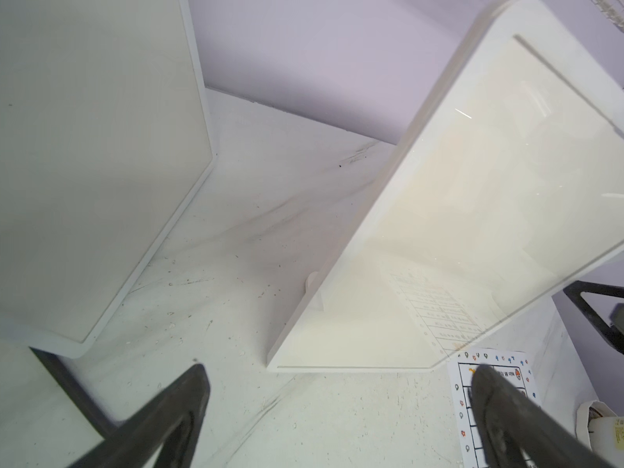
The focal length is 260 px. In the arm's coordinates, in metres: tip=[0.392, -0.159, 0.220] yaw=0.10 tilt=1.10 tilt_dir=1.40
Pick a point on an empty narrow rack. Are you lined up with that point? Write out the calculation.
Empty narrow rack: pixel (503, 195)
Going straight down, the gripper lands at: (241, 397)
Error right in the picture ≈ 0.087 m
Error up in the picture ≈ 0.091 m
Picture right, in the arm's axes = (cos(yaw), sin(yaw)) = (cos(0.10), sin(0.10)) = (0.995, 0.100)
Picture up, in the arm's axes = (-sin(yaw), cos(yaw)) = (-0.100, 0.995)
Move = error right × picture right + error up × picture up = 0.087 × (0.995, 0.100) + 0.091 × (-0.100, 0.995) = (0.077, 0.099) m
Target = tip + move = (0.392, -0.159) + (0.077, 0.099) = (0.469, -0.060) m
Distance to move = √(0.077² + 0.099²) = 0.125 m
Lined up (within 0.02 m)? 0.125 ≥ 0.02, so no
